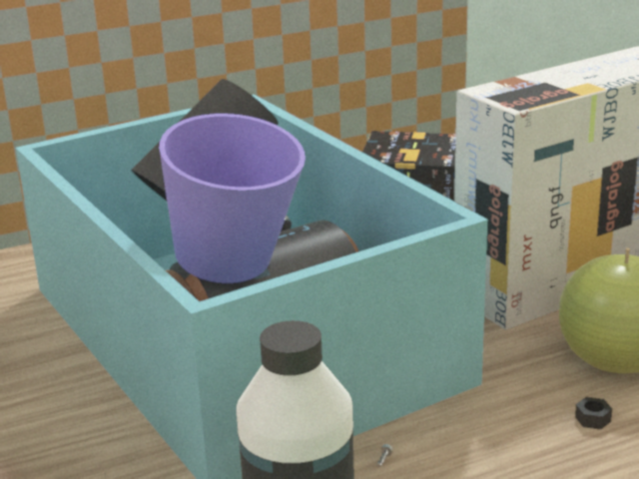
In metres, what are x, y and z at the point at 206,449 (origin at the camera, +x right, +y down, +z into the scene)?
(-0.064, 0.118, 0.621)

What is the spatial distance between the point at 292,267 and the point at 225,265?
0.056 meters

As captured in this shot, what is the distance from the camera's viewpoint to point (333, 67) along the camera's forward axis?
1.253 metres

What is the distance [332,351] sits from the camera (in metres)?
0.646

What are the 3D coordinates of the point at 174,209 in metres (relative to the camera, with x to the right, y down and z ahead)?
(-0.088, -0.019, 0.670)

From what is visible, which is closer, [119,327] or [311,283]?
[311,283]

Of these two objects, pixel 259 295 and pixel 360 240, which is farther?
pixel 360 240

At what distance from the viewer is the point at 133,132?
0.851m

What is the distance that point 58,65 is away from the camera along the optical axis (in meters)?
1.122

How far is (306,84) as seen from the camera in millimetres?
1247

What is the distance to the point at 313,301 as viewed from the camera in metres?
0.624

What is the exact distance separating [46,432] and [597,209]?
0.410m

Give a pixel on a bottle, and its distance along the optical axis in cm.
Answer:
[295, 411], 52.7 cm

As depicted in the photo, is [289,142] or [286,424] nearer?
[286,424]

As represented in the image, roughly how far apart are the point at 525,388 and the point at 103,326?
28.2cm

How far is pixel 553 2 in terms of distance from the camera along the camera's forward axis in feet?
11.314

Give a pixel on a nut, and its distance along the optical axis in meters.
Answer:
(593, 413), 0.675 meters

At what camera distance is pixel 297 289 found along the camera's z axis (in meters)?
0.614

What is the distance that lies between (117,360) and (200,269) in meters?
0.094
